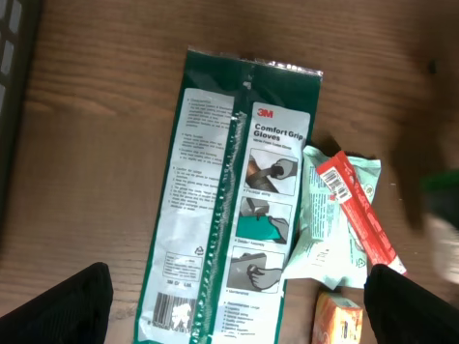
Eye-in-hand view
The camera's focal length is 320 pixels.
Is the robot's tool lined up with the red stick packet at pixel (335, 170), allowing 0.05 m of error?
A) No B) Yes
A) No
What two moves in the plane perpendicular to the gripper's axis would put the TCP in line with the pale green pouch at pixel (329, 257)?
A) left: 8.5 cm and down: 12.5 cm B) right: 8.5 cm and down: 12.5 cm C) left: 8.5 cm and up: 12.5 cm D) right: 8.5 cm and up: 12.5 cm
B) right: 8.5 cm and down: 12.5 cm
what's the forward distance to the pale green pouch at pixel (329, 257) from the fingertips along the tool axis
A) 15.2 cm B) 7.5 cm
A) 15.2 cm
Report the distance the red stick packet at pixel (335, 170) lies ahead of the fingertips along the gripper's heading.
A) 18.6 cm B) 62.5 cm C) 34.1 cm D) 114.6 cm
A) 18.6 cm
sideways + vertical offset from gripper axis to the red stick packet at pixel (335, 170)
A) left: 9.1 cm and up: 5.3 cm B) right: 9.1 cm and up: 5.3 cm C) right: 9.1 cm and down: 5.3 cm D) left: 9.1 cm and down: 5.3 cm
C) right: 9.1 cm and down: 5.3 cm
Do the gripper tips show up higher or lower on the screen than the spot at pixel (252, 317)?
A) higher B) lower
A) higher
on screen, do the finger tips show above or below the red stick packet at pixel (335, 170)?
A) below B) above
A) below
